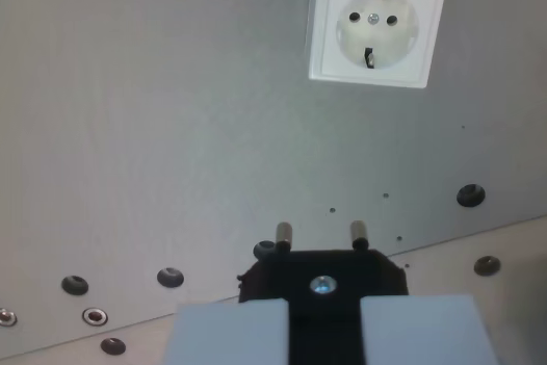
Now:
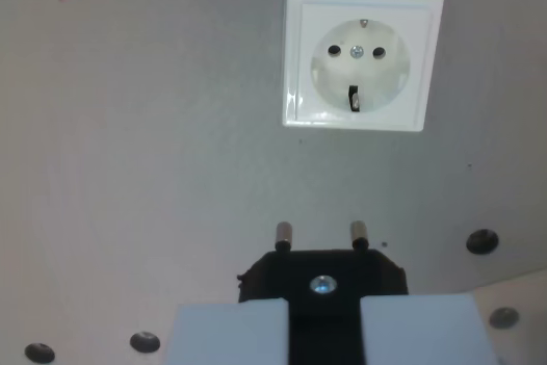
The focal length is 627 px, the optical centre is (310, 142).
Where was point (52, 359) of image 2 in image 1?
[85, 291]
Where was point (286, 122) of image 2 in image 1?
[311, 76]
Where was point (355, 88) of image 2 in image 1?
[370, 50]
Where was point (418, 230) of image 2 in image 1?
[416, 183]
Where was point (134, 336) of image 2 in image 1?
[160, 273]
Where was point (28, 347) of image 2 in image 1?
[64, 281]
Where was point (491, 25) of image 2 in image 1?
[486, 3]
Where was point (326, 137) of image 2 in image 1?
[340, 97]
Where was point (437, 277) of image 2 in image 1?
[430, 226]
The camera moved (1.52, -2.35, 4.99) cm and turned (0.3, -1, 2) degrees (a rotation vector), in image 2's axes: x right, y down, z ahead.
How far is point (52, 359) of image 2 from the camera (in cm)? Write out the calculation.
Match in image 1: (85, 291)
Lens distortion: small
Corrected for the turn = (85, 291) rotated by (-0.3, 1, -2) degrees = (102, 301)
Disparity in y = 301 - 359 = -58 px
Pixels from centre = 301 - 142 = 159 px
Depth = (focal length * move down - pixels from centre * move ahead) / disparity = (627 * (-2.35) - 159 * 4.99) / (-58) = (-1473.45 - 793.41) / (-58) = -2266.86 / (-58) = 39.1 cm
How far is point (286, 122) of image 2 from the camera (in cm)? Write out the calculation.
Match in image 1: (311, 76)
Lens distortion: small
Corrected for the turn = (311, 76) rotated by (-0.3, 1, -2) degrees = (320, 79)
Disparity in y = 79 - 122 = -43 px
Pixels from centre = 79 - 142 = -63 px
Depth = (focal length * move down - pixels from centre * move ahead) / disparity = (627 * (-2.35) - (-63) * 4.99) / (-43) = (-1473.45 - (-314.37)) / (-43) = -1159.08 / (-43) = 27.0 cm
